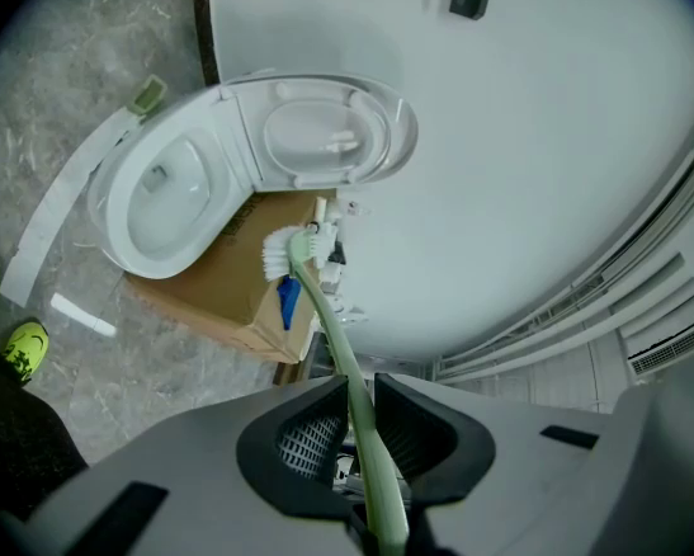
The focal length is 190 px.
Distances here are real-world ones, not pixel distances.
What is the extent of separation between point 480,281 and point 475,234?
19.61 inches

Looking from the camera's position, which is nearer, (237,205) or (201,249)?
(201,249)

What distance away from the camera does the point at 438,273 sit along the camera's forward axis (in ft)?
4.198

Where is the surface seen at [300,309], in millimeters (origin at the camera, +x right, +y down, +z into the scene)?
(-209, 138, 842)

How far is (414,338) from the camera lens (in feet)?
7.731

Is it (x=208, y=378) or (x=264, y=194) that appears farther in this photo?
(x=208, y=378)

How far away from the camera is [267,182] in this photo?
668 millimetres

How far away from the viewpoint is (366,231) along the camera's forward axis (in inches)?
42.92

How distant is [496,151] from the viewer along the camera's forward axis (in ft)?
1.870

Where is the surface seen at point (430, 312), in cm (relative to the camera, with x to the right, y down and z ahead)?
(80.8, 34.2, 174.2)

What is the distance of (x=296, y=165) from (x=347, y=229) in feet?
1.726

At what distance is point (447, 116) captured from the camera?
0.523m

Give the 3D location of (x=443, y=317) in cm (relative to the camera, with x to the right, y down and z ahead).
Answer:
(97.9, 41.2, 179.7)

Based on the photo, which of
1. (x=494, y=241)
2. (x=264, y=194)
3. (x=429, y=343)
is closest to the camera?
(x=264, y=194)

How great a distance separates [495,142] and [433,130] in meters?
0.266

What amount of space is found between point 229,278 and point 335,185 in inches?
18.25

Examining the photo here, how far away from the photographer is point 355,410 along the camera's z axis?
10.0 cm

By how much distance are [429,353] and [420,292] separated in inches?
75.31

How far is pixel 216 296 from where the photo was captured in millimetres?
501

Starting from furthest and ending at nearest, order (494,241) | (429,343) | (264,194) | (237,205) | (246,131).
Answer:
(429,343), (494,241), (264,194), (237,205), (246,131)

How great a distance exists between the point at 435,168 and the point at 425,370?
3.932 m

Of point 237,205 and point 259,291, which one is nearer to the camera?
point 259,291

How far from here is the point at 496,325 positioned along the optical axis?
1762mm
